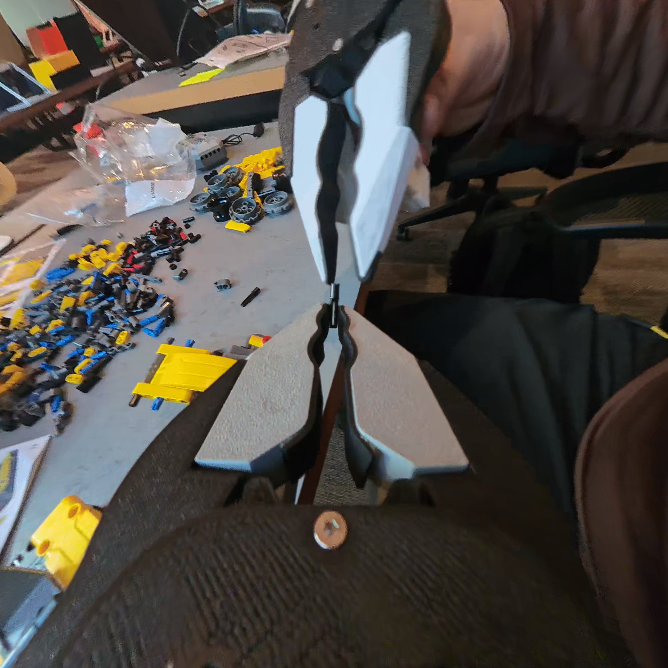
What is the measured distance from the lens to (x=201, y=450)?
6.7cm

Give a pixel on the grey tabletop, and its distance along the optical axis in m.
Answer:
(253, 260), 0.306 m

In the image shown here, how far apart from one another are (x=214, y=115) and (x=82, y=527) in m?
0.775

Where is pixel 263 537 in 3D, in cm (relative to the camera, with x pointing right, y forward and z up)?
(-1.2, 4.9, -3.5)

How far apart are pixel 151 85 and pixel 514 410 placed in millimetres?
993

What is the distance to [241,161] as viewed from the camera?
0.488m

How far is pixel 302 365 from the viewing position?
0.093 metres

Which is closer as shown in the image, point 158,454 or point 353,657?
point 353,657

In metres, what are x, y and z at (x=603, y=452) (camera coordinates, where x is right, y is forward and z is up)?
(0.192, 0.199, -0.084)

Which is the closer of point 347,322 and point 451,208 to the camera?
point 347,322

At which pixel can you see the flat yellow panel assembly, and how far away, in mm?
(181, 376), 187 mm

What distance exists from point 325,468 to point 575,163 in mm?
1082

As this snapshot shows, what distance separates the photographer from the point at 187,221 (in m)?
0.386

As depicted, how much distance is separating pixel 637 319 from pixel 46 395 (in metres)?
0.549

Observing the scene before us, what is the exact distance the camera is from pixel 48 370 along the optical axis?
0.247 metres

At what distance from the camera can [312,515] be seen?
0.052 m

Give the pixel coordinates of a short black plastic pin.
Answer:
[333, 307]

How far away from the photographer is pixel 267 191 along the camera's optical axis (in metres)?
0.366

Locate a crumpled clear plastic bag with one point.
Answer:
[134,155]

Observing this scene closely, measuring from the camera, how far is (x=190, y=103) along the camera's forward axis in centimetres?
60.3

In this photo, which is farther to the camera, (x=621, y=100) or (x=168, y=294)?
(x=168, y=294)
